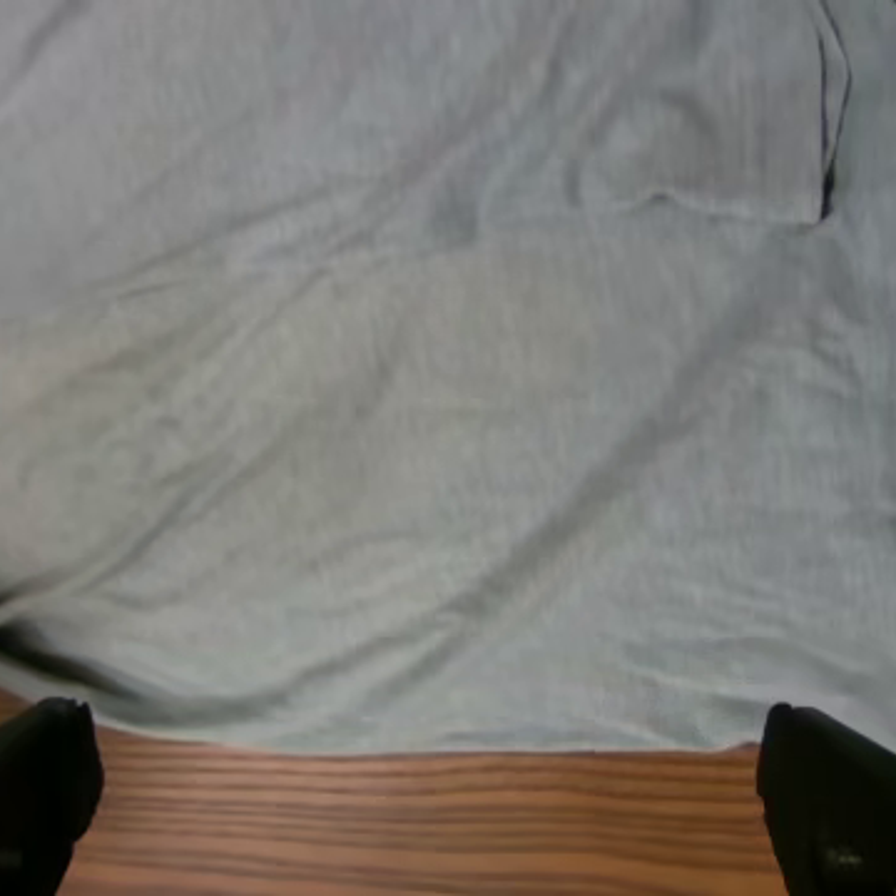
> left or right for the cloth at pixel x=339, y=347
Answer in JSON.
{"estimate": "left"}
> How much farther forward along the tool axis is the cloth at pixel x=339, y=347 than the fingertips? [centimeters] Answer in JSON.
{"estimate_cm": 19.9}
